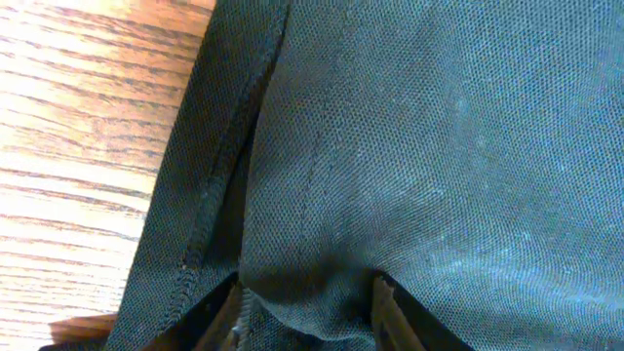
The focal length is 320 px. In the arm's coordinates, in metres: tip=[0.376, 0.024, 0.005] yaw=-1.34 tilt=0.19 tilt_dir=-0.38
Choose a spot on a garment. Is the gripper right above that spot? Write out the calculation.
Garment: at (395, 146)
Spot straight below the gripper: (309, 288)
Gap right in the image ≈ 0.023 m
Gap up in the image ≈ 0.043 m
Image right, in the arm's axes = (cos(yaw), sin(yaw)) = (cos(-1.34), sin(-1.34)) = (0.229, -0.973)
Image up, in the arm's axes = (-sin(yaw), cos(yaw)) = (0.973, 0.229)
Move = gap right * image right + gap up * image up = 0.023 * (0.229, -0.973) + 0.043 * (0.973, 0.229) = (0.047, -0.013) m
Goal = tip + move = (0.376, 0.024) + (0.047, -0.013) = (0.423, 0.011) m
Distance to move = sqrt(0.047^2 + (-0.013)^2) = 0.049 m
Lined up (within 0.02 m)? 0.049 >= 0.02, so no
